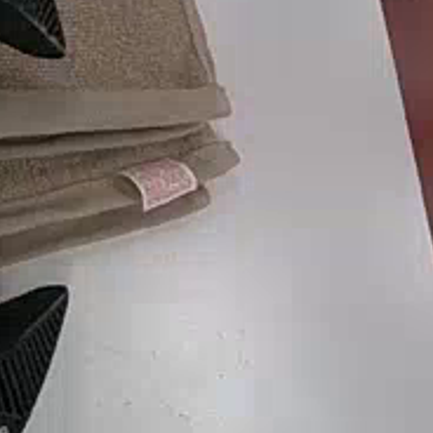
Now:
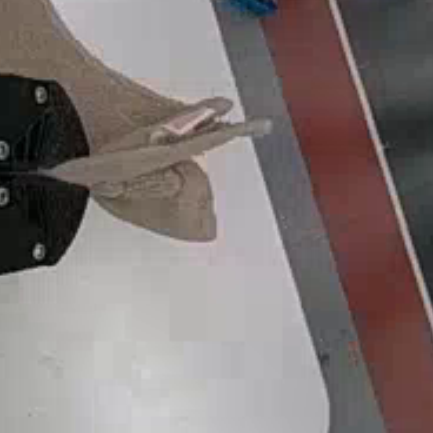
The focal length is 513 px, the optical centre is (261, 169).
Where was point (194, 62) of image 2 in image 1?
[357, 28]
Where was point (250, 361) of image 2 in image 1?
[402, 397]
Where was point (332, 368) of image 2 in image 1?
hidden
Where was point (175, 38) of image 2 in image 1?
out of view
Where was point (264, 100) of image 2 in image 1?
hidden
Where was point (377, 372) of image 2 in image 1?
out of view
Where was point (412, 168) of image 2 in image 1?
out of view
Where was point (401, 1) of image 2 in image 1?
out of view
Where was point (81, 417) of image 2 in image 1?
out of view
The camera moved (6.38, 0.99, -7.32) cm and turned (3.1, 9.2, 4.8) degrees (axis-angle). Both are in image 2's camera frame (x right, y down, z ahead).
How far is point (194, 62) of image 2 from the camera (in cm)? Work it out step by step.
Same point in image 1: (357, 28)
Lens distortion: small
Without the rotation = (357, 28) rotated by (-3.1, -9.2, -4.8) degrees = (262, 55)
Parallax in x = 262 - 194 = 68 px
Pixels from centre = 262 - 261 = 1 px
Depth = (focal length × move right - pixels from centre × move ahead) / parallax = (513 × 6.38 - 1 × (-7.32)) / 68 = (3272.94 - (-7.32)) / 68 = 3280.26 / 68 = 48.2 cm
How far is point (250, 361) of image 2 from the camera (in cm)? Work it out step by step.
Same point in image 1: (402, 397)
Lens distortion: small
Without the rotation = (402, 397) rotated by (-3.1, -9.2, -4.8) degrees = (338, 414)
Parallax in x = 338 - 250 = 88 px
Pixels from centre = 338 - 261 = 77 px
Depth = (focal length × move right - pixels from centre × move ahead) / parallax = (513 × 6.38 - 77 × (-7.32)) / 88 = (3272.94 - (-563.64)) / 88 = 3836.58 / 88 = 43.6 cm
